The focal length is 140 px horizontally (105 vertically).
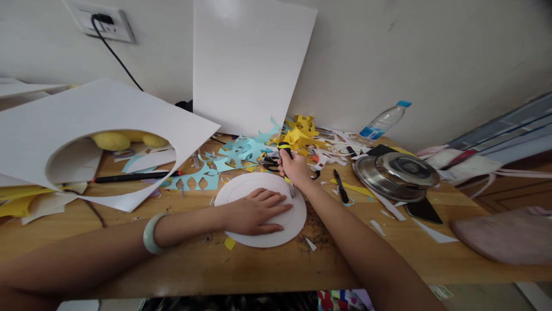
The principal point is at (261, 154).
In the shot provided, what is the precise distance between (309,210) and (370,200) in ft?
0.564

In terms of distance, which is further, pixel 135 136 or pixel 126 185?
pixel 135 136

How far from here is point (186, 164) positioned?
345 mm

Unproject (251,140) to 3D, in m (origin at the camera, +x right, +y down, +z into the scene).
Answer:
(-0.029, -0.054, 0.394)

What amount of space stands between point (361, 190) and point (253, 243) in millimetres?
315

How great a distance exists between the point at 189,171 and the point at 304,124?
40.7 cm

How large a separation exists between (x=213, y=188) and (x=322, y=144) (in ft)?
1.319

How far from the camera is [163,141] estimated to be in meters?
0.377

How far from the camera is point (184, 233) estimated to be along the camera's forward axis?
19.1cm

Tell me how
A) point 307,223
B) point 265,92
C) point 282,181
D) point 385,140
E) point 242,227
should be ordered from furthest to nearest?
point 385,140
point 265,92
point 282,181
point 307,223
point 242,227

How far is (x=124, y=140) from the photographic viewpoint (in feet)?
1.025

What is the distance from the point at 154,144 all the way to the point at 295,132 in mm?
396

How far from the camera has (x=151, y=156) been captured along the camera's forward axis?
333mm

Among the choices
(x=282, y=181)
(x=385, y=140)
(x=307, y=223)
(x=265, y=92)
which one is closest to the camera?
(x=307, y=223)

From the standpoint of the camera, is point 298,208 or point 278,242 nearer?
point 278,242

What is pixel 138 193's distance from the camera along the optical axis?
0.836 ft

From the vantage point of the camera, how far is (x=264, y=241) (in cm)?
23.2

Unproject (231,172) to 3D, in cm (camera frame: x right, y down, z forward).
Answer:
(-7.5, 5.9, 34.3)

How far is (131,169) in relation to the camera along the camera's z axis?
0.298m

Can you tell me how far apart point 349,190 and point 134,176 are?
1.665ft

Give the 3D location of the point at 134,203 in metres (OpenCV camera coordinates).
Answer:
(-0.230, 0.115, 0.247)

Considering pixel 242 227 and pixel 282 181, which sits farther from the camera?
pixel 282 181

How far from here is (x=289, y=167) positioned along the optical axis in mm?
289
